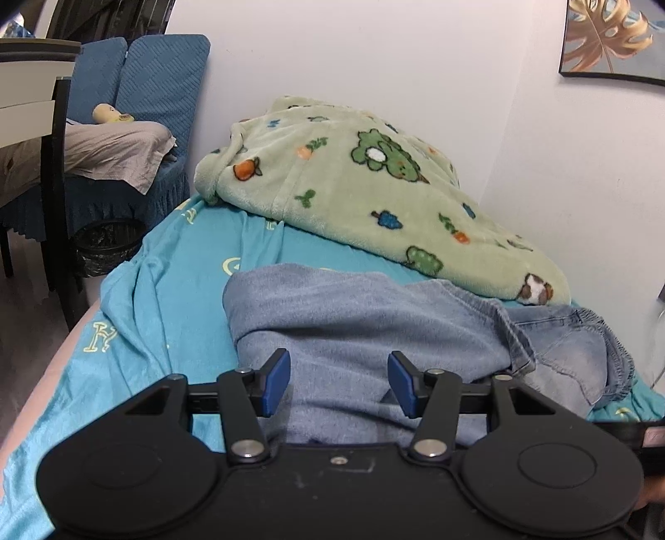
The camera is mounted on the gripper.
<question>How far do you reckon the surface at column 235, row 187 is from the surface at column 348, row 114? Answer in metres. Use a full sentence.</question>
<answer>The straight-line distance between the surface at column 235, row 187 and the surface at column 348, row 114 is 0.397 m.</answer>
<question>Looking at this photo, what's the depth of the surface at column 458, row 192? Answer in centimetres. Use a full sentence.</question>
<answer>In this image, the depth of the surface at column 458, row 192 is roughly 73.3 cm.</answer>
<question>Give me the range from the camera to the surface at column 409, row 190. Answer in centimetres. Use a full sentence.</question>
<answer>Along the camera's viewing axis, the surface at column 409, row 190 is 61.1 cm out.</answer>
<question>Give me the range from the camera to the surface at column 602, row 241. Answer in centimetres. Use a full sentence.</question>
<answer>The surface at column 602, row 241 sits 63.0 cm from the camera.</answer>
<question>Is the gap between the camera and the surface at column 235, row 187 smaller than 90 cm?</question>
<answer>Yep.</answer>
